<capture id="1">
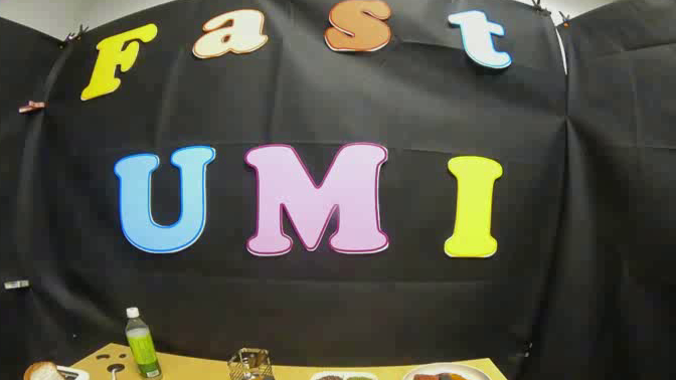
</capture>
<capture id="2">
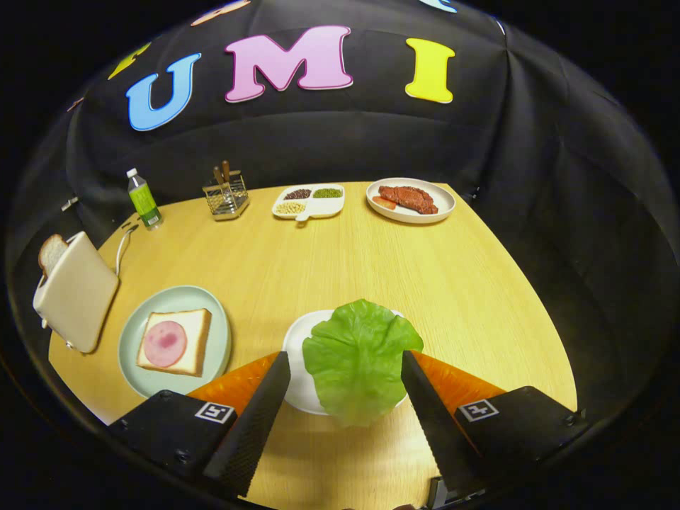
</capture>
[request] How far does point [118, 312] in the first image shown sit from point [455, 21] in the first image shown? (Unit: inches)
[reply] 60.8
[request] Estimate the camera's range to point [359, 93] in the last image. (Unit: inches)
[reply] 20.1
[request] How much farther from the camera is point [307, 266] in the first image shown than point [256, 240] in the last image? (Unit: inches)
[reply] 15.8
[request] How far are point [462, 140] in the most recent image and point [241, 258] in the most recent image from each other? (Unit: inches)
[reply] 30.9
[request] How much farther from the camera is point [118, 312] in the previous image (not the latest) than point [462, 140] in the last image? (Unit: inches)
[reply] 7.6
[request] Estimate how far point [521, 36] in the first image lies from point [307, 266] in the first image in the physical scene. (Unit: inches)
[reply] 45.8
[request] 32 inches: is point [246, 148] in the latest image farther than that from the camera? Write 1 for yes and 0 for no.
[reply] 0
